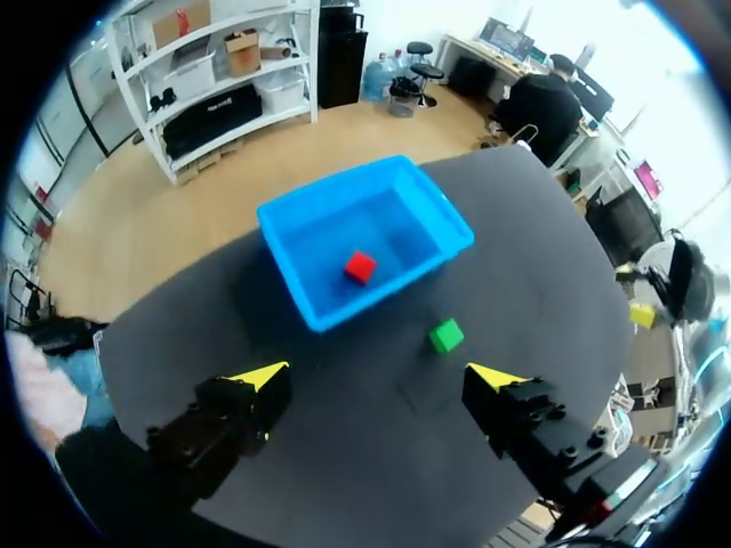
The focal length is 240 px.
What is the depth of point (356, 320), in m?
0.30
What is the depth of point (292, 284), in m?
0.23
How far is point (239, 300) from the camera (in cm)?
28.8
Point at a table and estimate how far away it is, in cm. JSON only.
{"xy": [377, 372], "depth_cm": 28.3}
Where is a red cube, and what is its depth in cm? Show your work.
Location: (360, 268)
Endpoints: (354, 279), (367, 255)
Size in pixels = √((367 - 354)² + (279 - 255)²) = 27 px
Real size ≈ 3.4 cm
Distance from the camera = focal length · real size / size in pixels = 240 · 3.4 / 27 = 30.2 cm
